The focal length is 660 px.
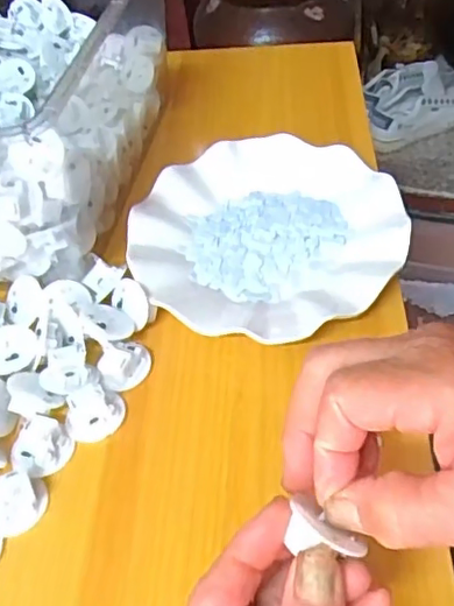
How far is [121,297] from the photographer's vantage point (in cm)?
42.0

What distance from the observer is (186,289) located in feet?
1.39

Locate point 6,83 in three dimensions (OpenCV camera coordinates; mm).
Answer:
(-178, -178, 529)

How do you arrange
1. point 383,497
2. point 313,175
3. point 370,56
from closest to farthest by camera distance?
point 383,497 < point 313,175 < point 370,56

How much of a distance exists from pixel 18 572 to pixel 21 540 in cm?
1.6

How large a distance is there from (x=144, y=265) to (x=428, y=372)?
24.6 centimetres

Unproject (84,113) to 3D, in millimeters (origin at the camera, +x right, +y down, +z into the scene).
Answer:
(-110, -146, 503)

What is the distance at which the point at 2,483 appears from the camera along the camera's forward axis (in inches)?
13.88

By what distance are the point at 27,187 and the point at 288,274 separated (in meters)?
0.17

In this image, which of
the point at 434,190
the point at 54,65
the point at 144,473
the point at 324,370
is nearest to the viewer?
the point at 324,370

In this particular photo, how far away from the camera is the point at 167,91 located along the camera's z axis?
0.60m

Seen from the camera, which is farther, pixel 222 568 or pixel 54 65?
pixel 54 65

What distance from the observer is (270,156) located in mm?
492

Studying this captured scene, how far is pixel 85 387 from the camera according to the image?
383 mm

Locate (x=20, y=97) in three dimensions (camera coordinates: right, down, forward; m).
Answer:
(-0.161, -0.161, 0.512)

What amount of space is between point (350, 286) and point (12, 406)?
20.8 cm

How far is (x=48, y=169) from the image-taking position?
1.276ft

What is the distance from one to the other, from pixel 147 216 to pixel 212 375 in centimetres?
12.9

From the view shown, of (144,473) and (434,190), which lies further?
(434,190)

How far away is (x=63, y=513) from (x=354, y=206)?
0.862ft

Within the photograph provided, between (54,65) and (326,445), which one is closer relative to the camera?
(326,445)

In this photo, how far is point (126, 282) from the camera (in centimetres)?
41.7

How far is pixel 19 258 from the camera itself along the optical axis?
1.385ft
